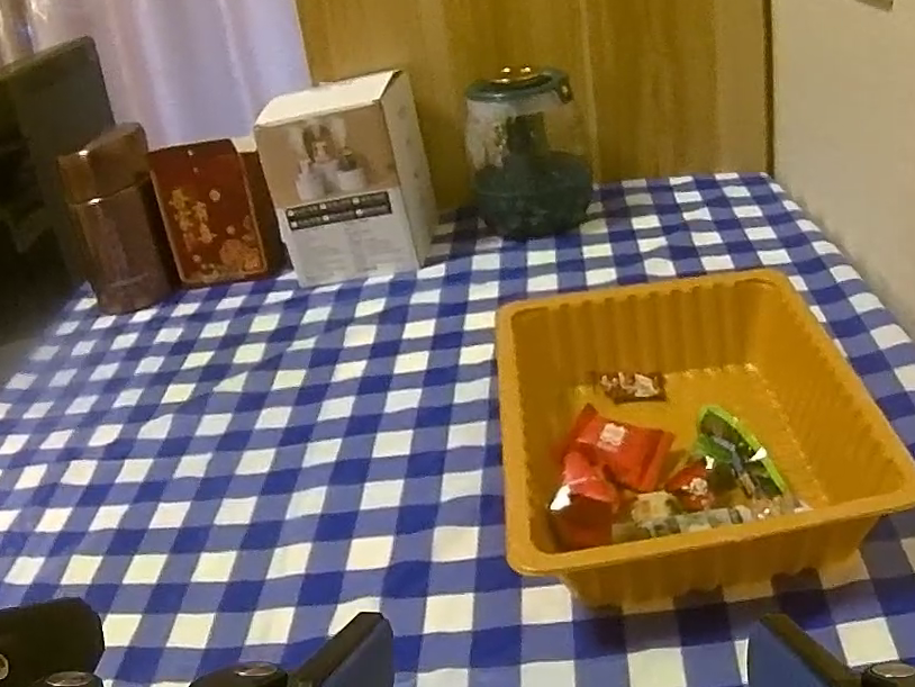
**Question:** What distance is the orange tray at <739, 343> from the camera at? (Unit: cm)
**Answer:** Approximately 62 cm.

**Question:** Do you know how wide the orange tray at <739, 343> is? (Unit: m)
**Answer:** Approximately 0.22 m.

